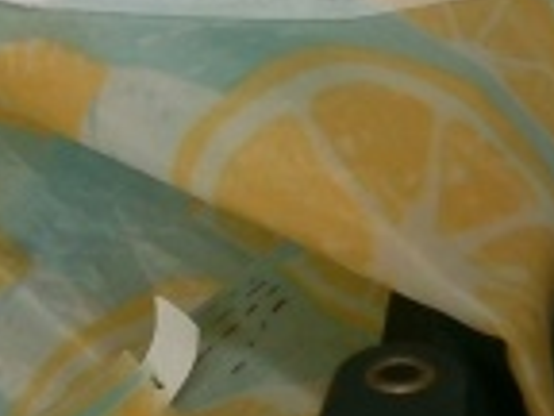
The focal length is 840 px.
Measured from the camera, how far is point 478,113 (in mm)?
91

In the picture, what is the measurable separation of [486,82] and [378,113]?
0.049 feet

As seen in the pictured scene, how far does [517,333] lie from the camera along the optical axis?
0.254 ft

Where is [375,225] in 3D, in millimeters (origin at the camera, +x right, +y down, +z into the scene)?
(10, 2, 85)

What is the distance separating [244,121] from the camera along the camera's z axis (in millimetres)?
91

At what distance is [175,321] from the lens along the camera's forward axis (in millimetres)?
99

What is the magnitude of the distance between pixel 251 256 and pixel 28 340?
0.026 meters

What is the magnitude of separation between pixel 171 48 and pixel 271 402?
41 millimetres

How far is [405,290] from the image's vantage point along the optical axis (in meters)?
0.082

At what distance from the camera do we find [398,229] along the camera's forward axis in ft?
0.277

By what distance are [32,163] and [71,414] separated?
3.2 centimetres

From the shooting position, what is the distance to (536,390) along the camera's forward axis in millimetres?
75

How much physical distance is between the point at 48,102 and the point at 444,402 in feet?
0.198

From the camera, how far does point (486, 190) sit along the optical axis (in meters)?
0.087

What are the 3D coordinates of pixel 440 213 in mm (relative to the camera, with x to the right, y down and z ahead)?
(17, 1, 85)

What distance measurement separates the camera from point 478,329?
7.8 centimetres

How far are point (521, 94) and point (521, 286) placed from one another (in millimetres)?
27

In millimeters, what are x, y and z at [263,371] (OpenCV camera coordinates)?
(-1, 18, 95)
